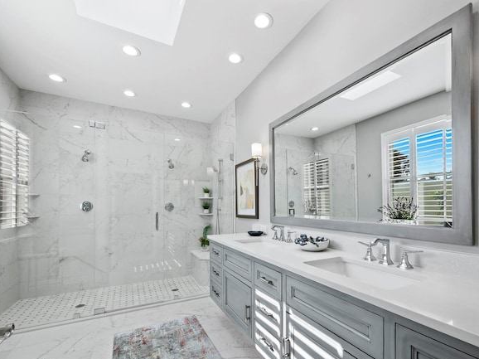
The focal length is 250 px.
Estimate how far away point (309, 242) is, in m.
1.750
